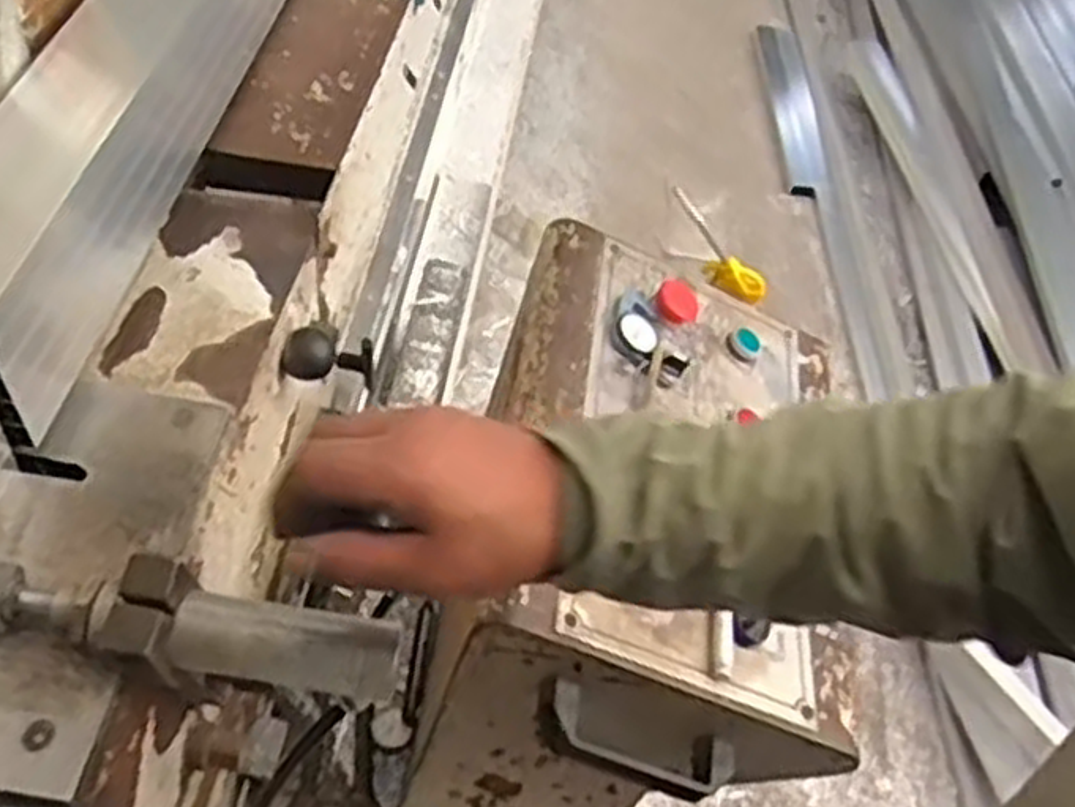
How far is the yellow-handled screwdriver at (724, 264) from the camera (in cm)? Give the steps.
Edge pixels: (671, 191), (767, 293)
Actual size across the line of sight ~ 12.5 cm
Size in pixels = sqrt((767 - 671)**2 + (293 - 191)**2) = 140 px
Focal length ~ 1080 px
Distance from the camera = focal length * actual size / size in pixels = 1080 * 12.5 / 140 = 96.4 cm
